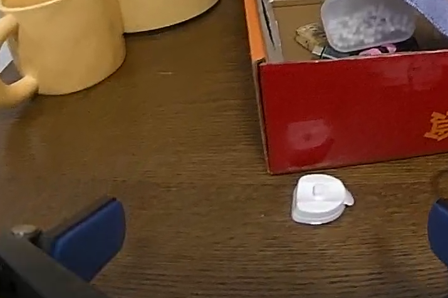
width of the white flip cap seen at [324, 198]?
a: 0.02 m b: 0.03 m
b
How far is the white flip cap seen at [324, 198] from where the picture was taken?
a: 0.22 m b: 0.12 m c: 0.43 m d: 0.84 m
a
